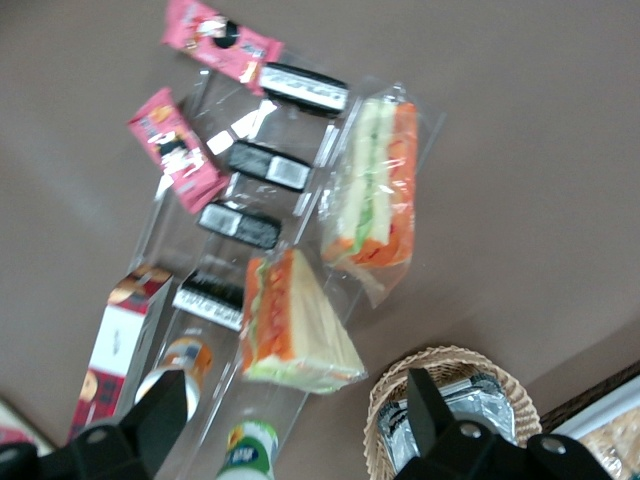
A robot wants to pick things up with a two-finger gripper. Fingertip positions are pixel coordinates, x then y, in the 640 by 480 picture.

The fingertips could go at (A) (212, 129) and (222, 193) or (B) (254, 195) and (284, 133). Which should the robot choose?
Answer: B

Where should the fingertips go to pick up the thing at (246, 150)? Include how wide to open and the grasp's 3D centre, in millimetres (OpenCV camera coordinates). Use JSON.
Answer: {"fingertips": [[264, 192], [280, 139]], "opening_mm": 52, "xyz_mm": [-49, -71, 366]}

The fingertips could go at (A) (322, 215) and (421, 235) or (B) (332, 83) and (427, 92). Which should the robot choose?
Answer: A

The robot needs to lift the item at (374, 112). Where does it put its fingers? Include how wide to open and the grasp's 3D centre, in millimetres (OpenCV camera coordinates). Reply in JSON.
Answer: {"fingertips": [[320, 193], [432, 208]], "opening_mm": 81, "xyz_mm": [38, -28, 276]}

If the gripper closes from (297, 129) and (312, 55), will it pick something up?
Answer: Yes

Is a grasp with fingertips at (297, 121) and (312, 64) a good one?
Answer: Yes

